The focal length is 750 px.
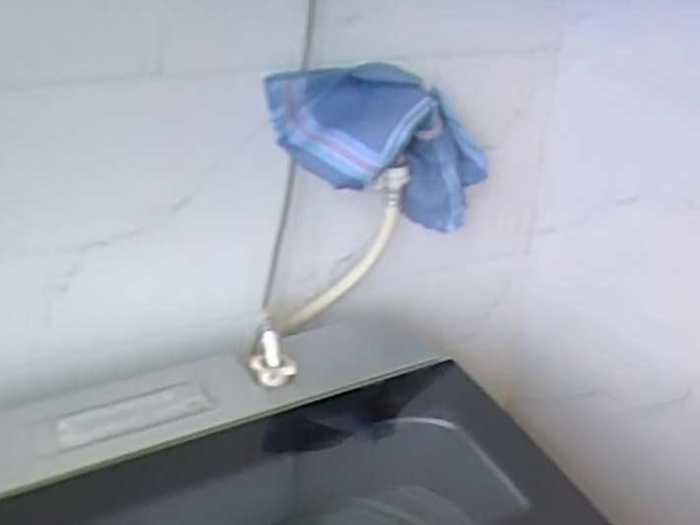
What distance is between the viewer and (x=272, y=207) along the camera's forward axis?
892 mm

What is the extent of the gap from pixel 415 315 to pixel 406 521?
0.350 metres

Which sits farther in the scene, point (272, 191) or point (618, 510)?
point (618, 510)

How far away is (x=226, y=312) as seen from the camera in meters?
0.973

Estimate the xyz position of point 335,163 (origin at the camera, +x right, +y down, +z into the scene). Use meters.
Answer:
(-0.015, -0.107, 0.810)

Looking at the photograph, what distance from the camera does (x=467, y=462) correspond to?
76.3cm

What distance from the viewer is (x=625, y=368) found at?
1.090m

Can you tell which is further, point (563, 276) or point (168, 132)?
point (563, 276)

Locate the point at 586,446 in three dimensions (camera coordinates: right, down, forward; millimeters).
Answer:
(366, 284, 1140)

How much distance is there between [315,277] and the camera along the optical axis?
3.246ft

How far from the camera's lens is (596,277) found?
41.39 inches

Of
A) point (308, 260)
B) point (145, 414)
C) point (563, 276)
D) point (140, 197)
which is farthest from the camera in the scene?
point (563, 276)

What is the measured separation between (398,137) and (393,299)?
1.202 feet

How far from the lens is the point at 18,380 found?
83.7cm

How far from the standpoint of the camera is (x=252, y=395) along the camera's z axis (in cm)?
76.8

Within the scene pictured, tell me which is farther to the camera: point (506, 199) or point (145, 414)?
point (506, 199)

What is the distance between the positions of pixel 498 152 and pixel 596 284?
0.293 meters

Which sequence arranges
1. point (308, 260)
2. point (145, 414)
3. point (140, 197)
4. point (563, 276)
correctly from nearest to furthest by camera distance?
point (145, 414) → point (140, 197) → point (308, 260) → point (563, 276)

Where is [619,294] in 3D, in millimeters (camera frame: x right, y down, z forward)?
(388, 46, 1061)

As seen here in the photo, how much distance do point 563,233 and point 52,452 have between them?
27.22 inches

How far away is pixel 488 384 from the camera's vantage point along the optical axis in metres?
1.184

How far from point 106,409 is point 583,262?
658 millimetres

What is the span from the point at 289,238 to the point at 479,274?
0.296 meters
